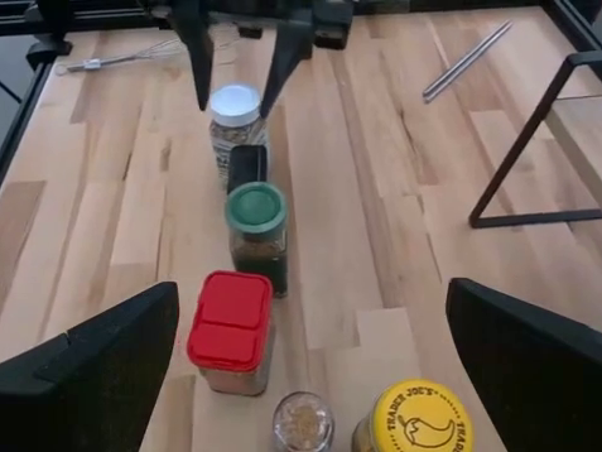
(1) Would a person facing the camera need to reach to their left to get the yellow-capped jar?
Solution: yes
(2) Suppose the picture is rotated 360 degrees. Which side of the gripper would the yellow-capped jar then be on, right or left?
Solution: right
